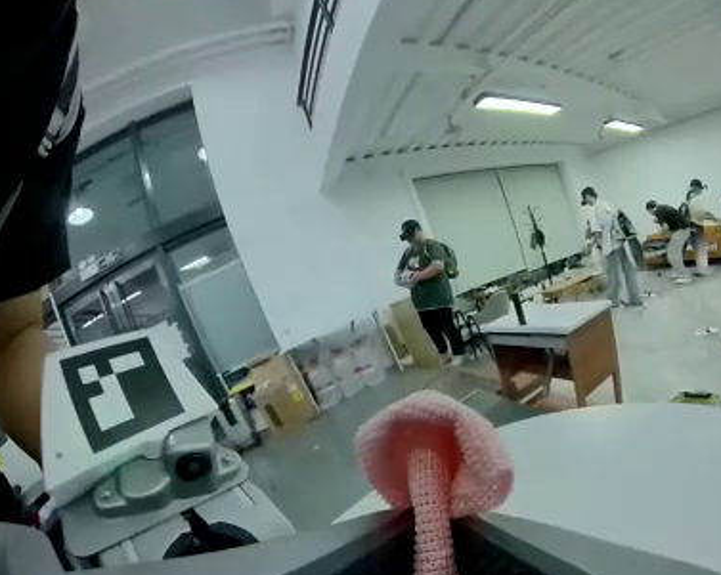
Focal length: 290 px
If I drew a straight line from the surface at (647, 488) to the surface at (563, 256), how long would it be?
About 600.4 cm.
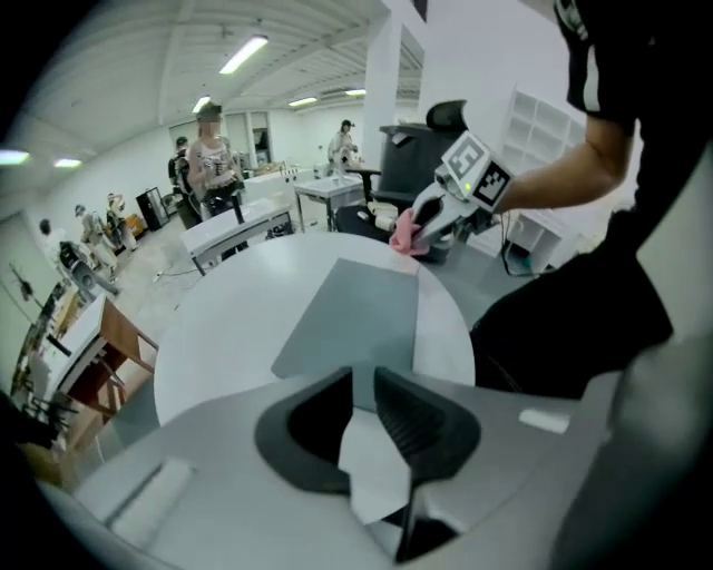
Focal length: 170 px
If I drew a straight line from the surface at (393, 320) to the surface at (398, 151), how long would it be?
About 135.9 cm.
